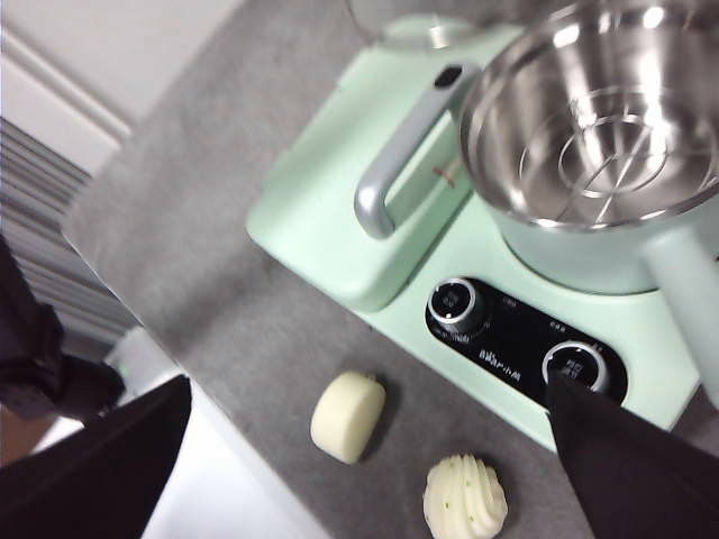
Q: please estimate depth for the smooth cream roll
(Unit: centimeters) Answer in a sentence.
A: The smooth cream roll lies at roughly 36.8cm from the camera.
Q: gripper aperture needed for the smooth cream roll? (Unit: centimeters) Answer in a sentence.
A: The estimated width of the smooth cream roll is 4.7cm.
